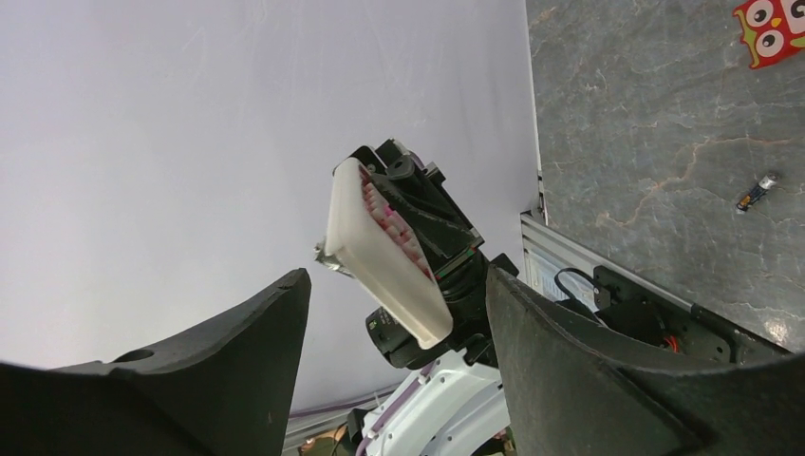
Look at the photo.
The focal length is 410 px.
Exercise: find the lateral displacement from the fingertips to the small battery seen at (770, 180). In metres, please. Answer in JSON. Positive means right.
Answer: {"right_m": 0.297}
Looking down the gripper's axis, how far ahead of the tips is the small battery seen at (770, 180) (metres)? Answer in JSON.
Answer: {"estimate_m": 0.154}
